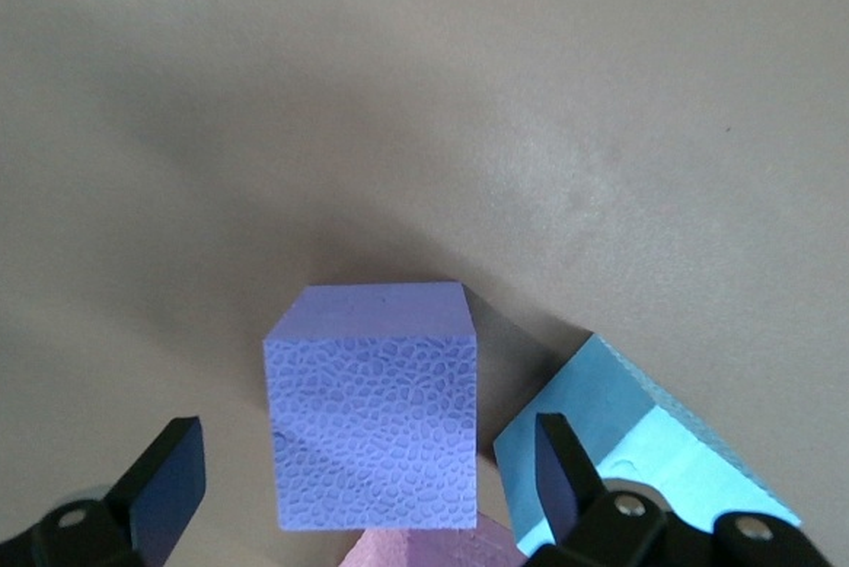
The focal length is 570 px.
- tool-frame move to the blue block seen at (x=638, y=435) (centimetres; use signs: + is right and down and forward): (8, 0, 0)
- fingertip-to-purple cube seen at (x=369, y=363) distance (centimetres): 2
